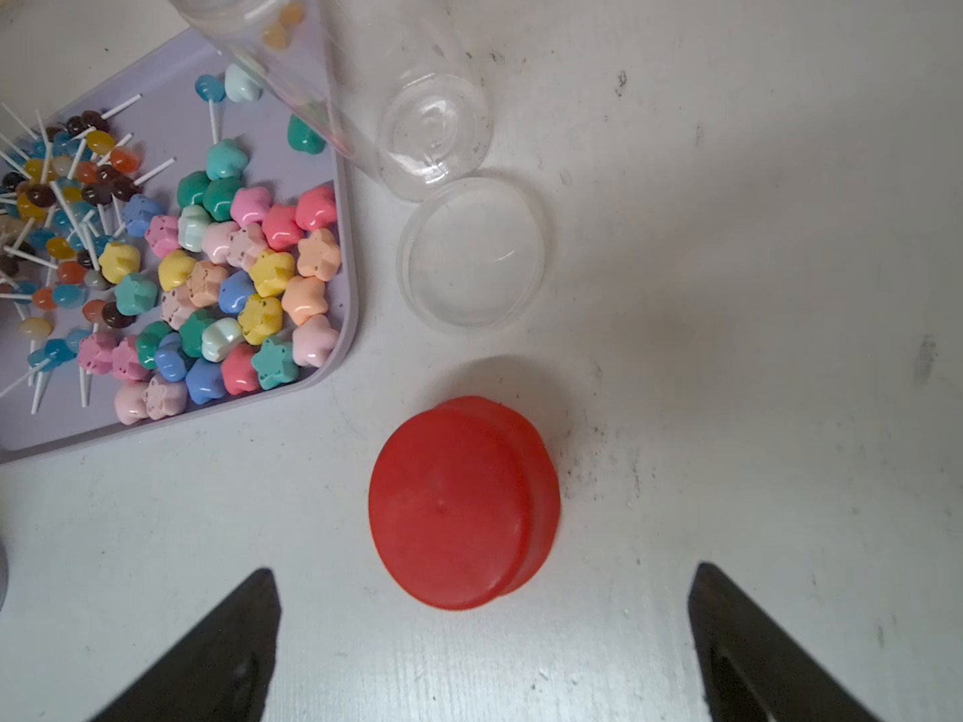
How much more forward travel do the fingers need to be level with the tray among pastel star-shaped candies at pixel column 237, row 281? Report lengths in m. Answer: Approximately 0.157 metres
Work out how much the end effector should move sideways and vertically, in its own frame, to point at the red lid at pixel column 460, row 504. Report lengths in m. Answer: 0.005 metres left / 0.030 metres down
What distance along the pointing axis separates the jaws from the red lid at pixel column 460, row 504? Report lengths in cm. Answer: Approximately 5.4 centimetres
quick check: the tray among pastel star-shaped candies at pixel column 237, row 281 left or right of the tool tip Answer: Left
